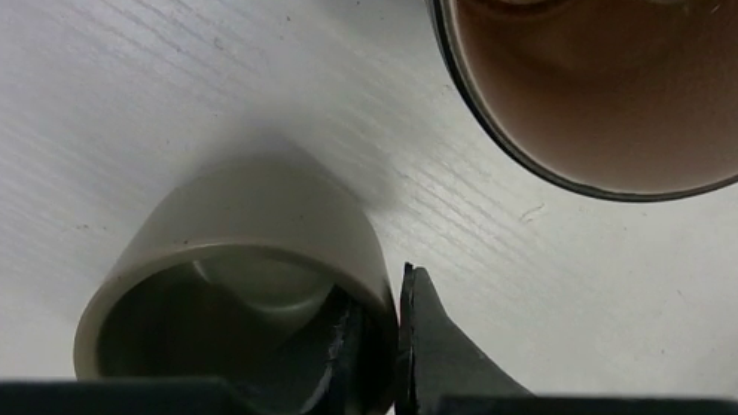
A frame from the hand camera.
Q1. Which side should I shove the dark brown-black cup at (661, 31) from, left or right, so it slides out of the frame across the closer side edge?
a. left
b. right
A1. a.

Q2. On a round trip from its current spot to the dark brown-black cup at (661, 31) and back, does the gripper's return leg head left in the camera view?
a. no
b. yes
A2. b.

